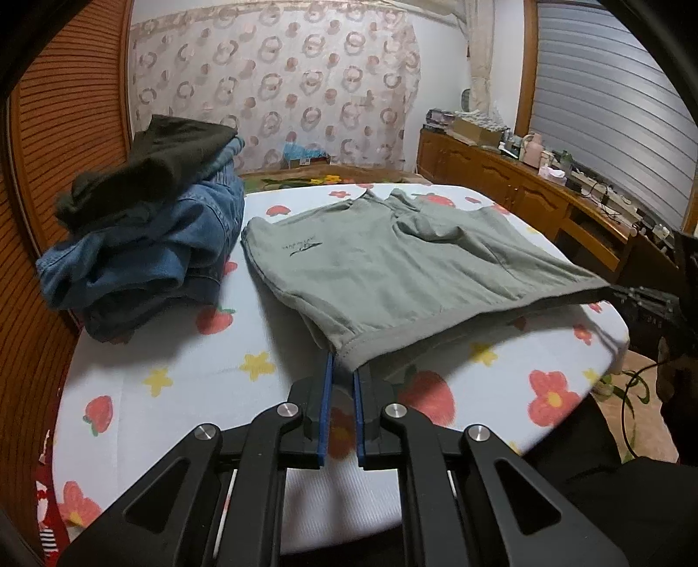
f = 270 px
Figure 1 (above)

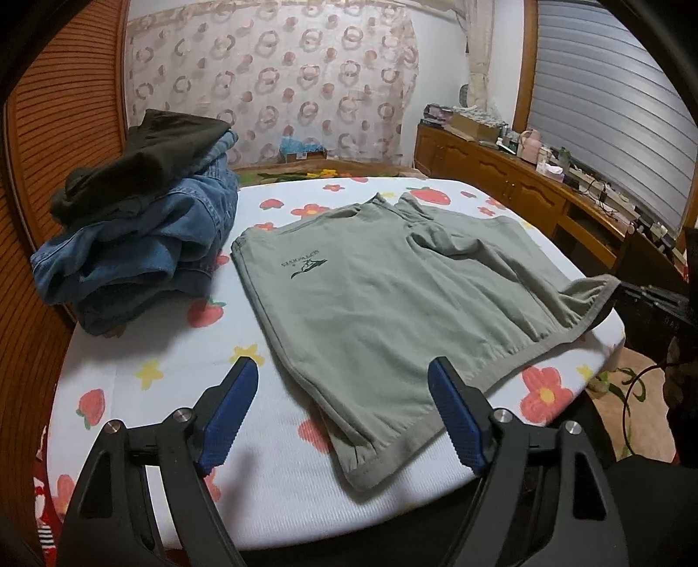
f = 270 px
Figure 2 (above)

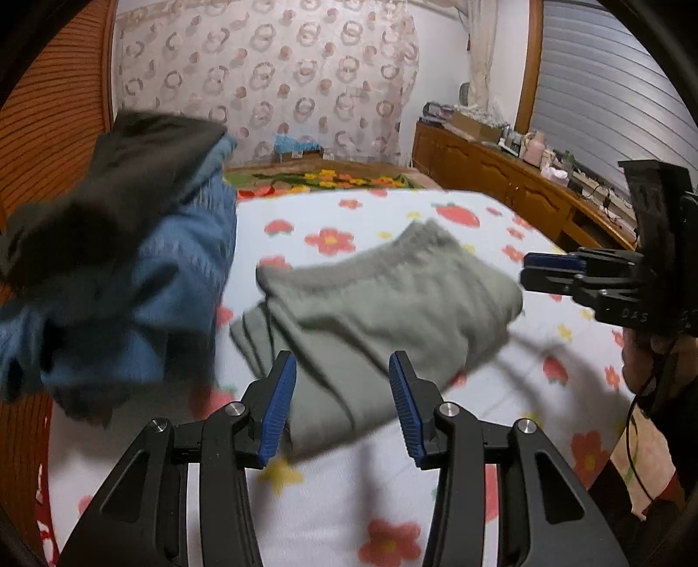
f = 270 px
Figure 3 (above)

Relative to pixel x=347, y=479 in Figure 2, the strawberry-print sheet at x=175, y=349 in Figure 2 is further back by 59 mm.
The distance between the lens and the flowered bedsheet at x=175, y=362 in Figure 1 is 172 mm.
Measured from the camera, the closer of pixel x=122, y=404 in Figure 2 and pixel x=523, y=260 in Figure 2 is pixel x=122, y=404 in Figure 2.
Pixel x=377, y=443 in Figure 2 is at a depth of 124 mm.
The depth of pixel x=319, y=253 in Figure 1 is 275 mm.
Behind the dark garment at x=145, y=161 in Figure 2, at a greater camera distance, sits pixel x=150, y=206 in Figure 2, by 26 mm.
